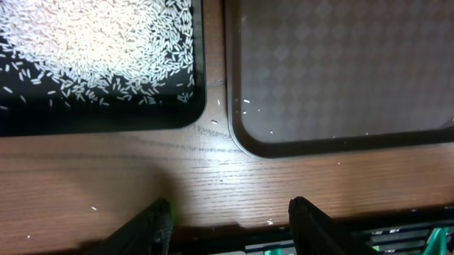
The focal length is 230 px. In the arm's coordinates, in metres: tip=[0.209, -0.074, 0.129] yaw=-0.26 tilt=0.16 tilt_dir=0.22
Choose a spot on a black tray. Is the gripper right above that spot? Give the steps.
Black tray: pixel (29, 120)
Going straight down, the gripper lands at: (208, 109)
Gap right in the picture ≈ -0.155 m
Gap up in the picture ≈ -0.003 m
Picture right, in the arm's axes = (cos(yaw), sin(yaw)) = (cos(-0.26), sin(-0.26)) = (0.966, -0.257)
Picture up, in the arm's axes = (-sin(yaw), cos(yaw)) = (0.257, 0.966)
Move = gap right × picture right + gap up × picture up = -0.155 × (0.966, -0.257) + (-0.003) × (0.257, 0.966) = (-0.151, 0.037) m
New position = tip + move = (0.209, -0.074) + (-0.151, 0.037) = (0.058, -0.037) m
Length of the move = √((-0.151)² + 0.037²) = 0.155 m
Lined up (within 0.02 m)? 0.155 ≥ 0.02, so no
